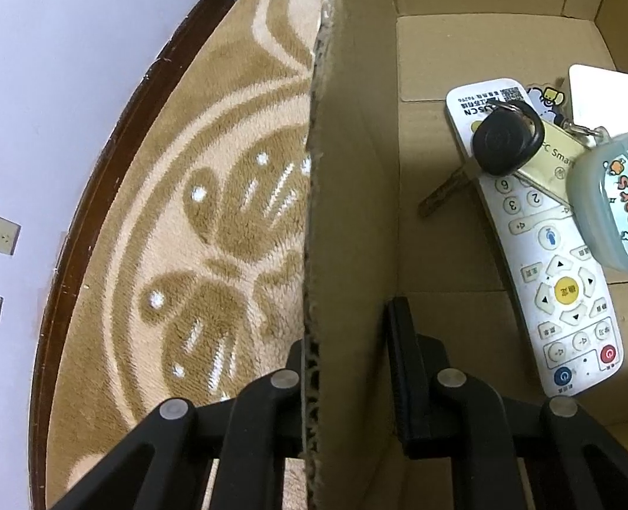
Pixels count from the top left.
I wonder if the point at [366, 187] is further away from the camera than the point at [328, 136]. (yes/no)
yes
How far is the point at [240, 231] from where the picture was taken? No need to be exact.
215 millimeters
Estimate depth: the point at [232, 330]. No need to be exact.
201 millimeters
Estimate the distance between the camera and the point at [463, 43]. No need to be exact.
168 millimeters
